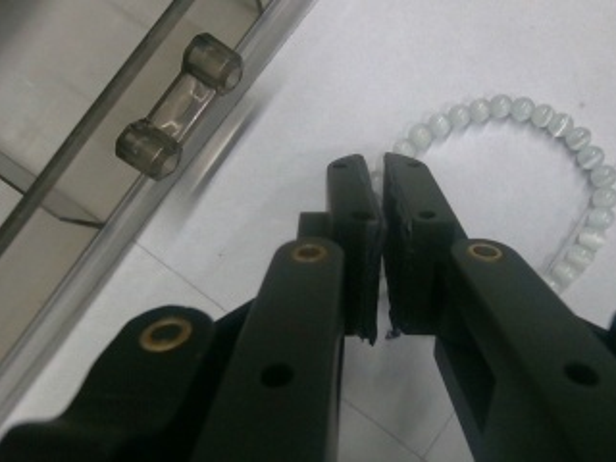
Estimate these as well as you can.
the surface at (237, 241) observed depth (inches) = 4
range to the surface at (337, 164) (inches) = 4
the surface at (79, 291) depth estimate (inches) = 4
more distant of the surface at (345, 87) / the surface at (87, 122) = surface at (345, 87)
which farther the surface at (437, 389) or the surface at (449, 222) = surface at (437, 389)
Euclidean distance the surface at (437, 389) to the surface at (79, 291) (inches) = 4
